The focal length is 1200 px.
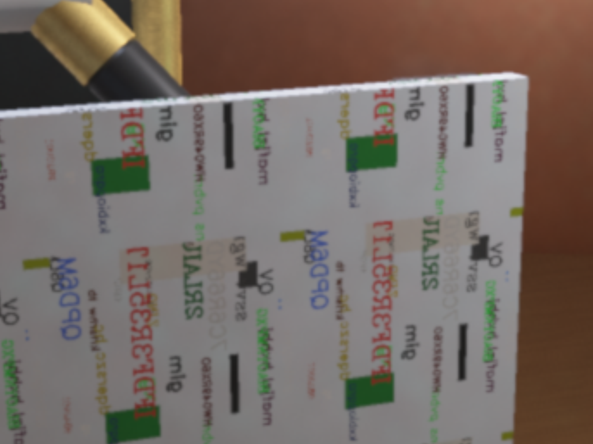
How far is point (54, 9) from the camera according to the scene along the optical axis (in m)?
0.756

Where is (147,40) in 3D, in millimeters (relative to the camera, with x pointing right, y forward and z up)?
(-145, 1162, 177)

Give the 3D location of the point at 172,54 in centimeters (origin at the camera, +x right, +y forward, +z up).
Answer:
(-12.2, 117.2, 16.5)

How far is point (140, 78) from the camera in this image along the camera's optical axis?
0.768 meters

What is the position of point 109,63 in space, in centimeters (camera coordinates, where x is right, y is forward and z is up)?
(-12.0, 76.4, 10.2)

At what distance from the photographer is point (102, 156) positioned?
660 mm

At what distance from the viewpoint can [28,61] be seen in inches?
65.13

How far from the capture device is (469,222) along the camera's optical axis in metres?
0.752

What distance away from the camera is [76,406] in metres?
0.690

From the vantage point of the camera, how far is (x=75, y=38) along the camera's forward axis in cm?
75.9

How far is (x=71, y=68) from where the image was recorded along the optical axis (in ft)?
2.535

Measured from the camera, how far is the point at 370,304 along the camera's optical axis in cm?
74.1
